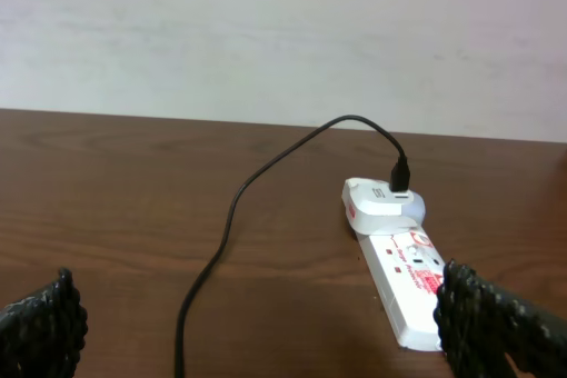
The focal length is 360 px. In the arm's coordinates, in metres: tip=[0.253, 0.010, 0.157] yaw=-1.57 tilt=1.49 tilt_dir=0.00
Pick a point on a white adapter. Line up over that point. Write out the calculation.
White adapter: at (385, 214)
Where the gripper would land: below the picture
Error right in the picture ~ 0.124 m
Error up in the picture ~ 0.207 m
Picture right, in the arm's axes = (cos(yaw), sin(yaw)) = (cos(-1.57), sin(-1.57)) = (0.001, -1.000)
Picture up, in the arm's axes = (-sin(yaw), cos(yaw)) = (1.000, 0.001)
Move = error right * picture right + error up * picture up = 0.124 * (0.001, -1.000) + 0.207 * (1.000, 0.001) = (0.207, -0.124) m
Goal = tip + move = (0.253, 0.010) + (0.207, -0.124) = (0.460, -0.114) m
Distance to move = sqrt(0.207**2 + (-0.124)**2) = 0.241 m
Lined up before moving (within 0.02 m)? 0.241 >= 0.02, so no
